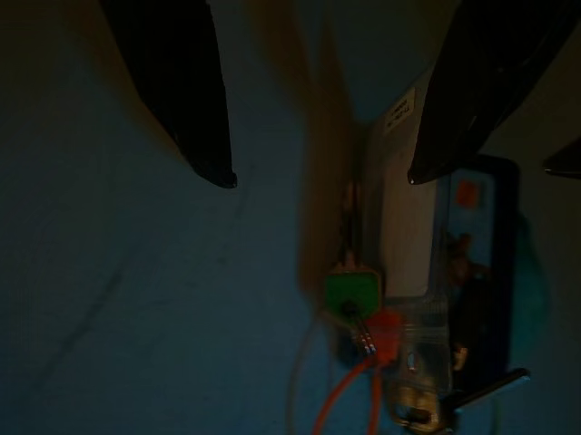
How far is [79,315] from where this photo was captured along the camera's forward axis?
143mm

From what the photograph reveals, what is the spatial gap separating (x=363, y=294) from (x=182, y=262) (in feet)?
0.252

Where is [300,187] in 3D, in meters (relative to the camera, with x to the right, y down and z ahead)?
(0.005, -0.017, 0.170)

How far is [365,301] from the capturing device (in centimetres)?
13.7

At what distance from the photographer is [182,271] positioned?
6.04 inches

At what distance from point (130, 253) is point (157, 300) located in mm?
23

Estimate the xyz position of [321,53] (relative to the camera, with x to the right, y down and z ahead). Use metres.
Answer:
(0.016, -0.087, 0.183)

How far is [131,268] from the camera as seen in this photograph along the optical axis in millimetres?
149

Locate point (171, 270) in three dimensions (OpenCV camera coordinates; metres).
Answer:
(-0.051, 0.020, 0.152)

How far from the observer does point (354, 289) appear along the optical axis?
137mm

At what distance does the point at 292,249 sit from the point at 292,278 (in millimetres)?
13

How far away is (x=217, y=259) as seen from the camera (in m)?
0.157

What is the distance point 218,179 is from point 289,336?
3.62 inches

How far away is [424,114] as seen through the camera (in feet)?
0.325

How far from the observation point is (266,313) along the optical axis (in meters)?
0.160

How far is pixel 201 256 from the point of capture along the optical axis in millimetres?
156

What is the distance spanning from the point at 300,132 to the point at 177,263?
84 mm

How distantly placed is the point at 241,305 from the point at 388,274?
64 mm
